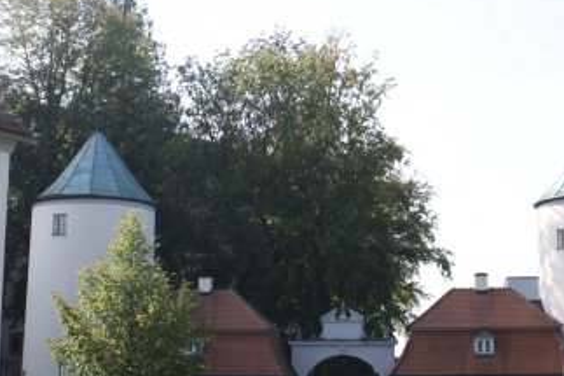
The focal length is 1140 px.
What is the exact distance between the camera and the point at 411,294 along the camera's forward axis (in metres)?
56.7

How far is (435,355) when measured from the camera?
43984mm

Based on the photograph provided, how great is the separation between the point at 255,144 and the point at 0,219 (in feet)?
94.2

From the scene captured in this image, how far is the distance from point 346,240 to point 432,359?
695cm

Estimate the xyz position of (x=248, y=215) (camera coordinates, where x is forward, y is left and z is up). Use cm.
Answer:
(5012, 145, -121)

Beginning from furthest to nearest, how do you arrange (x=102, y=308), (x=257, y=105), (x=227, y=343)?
(x=257, y=105) → (x=227, y=343) → (x=102, y=308)

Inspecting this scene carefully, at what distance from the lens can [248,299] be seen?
5132cm

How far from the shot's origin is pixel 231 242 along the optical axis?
51.7 metres

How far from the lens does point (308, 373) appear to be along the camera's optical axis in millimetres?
46477

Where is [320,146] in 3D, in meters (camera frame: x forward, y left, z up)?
(49.85, -1.68, 1.83)

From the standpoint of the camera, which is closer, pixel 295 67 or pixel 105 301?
pixel 105 301

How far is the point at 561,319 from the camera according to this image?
4498cm

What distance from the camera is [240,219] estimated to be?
50.6 m

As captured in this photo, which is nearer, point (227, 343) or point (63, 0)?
point (227, 343)

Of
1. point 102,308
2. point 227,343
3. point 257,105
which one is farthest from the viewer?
point 257,105

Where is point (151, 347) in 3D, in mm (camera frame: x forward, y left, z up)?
(32319, 3657, -4432)

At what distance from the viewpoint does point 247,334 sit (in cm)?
4441

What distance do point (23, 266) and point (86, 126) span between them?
7210 mm

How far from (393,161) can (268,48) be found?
8532 mm

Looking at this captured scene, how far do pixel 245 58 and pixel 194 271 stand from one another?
34.1 ft

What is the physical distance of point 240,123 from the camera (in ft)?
176

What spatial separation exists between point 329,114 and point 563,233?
38.6 feet

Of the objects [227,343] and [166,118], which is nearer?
[227,343]
